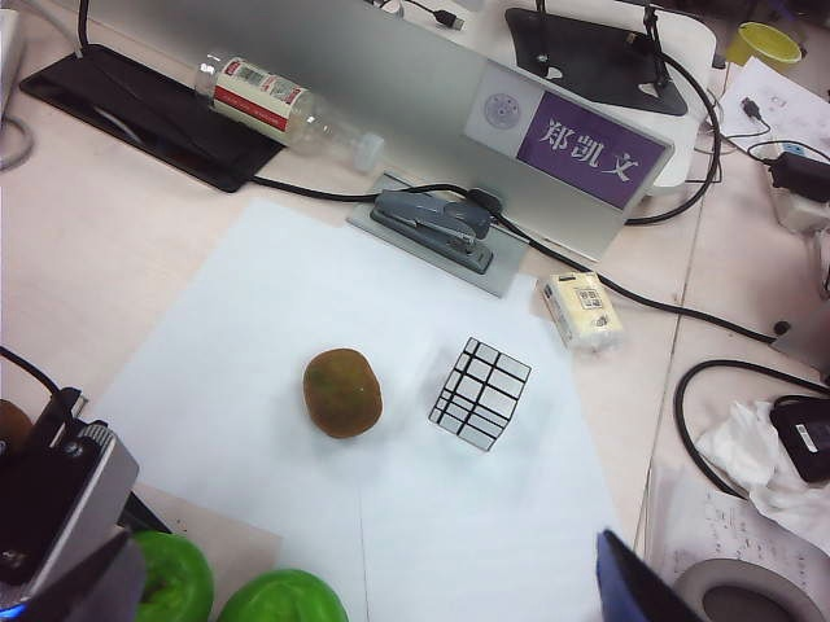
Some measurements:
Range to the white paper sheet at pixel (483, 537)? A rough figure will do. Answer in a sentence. The scene depth at the white paper sheet at pixel (483, 537) is 0.46 meters.
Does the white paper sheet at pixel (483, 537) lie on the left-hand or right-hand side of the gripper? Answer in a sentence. For alignment with the white paper sheet at pixel (483, 537), the direction of travel is right.
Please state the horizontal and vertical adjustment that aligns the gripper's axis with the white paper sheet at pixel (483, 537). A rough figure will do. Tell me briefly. Go 0.05 meters right and 0.31 meters down.
